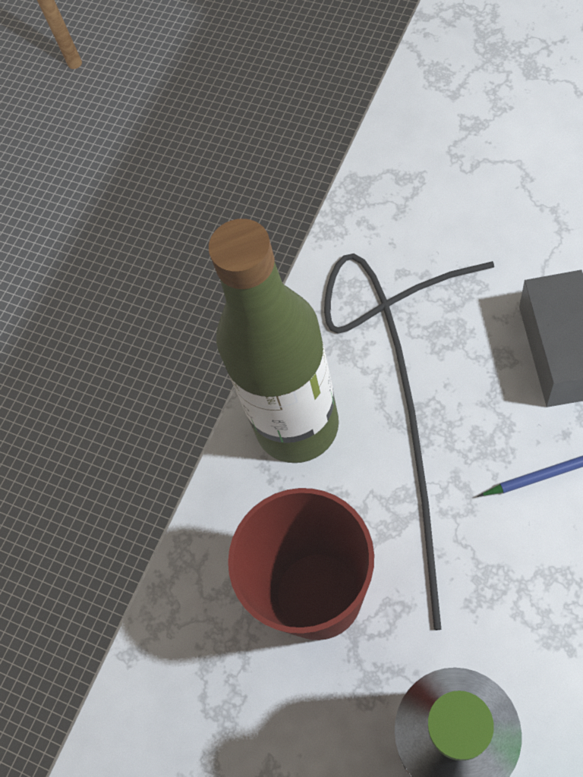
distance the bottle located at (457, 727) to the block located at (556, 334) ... 28.9 centimetres
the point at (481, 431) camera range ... 64.9 centimetres
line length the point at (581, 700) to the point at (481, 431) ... 18.2 centimetres
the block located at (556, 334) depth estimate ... 62.8 centimetres
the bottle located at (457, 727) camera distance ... 43.7 centimetres
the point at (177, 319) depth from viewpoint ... 155.5 centimetres
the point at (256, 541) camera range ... 56.3 centimetres
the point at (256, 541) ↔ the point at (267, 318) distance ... 14.4 centimetres
